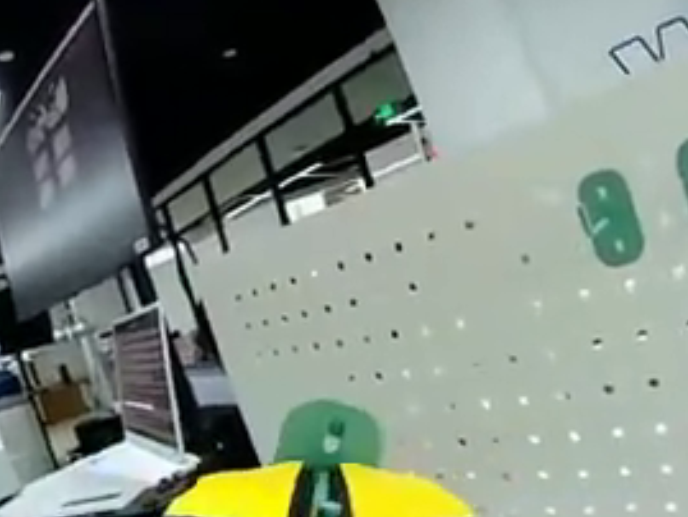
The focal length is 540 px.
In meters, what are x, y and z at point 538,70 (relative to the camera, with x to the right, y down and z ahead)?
(0.999, -0.932, 2.503)

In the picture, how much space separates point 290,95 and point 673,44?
10.181 ft

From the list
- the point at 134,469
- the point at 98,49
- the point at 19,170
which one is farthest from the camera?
the point at 19,170

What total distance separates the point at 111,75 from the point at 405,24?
257.0 centimetres

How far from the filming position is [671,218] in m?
0.211

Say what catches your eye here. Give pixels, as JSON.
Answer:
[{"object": "hook assembly", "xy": [331, 436]}]

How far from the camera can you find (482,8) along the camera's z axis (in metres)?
2.521

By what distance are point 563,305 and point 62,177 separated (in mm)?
720

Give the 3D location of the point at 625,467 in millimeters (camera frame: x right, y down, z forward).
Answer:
(152, 115, 249)

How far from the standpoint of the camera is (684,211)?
0.206 m

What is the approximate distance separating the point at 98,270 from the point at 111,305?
428.7 cm

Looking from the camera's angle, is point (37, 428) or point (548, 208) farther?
point (37, 428)

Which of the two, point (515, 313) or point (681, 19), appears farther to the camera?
point (681, 19)

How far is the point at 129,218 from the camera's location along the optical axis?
2.043 feet

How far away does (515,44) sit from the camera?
245.0cm

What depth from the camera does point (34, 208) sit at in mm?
812

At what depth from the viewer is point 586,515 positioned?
0.269 meters

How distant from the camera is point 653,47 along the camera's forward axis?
2149 mm
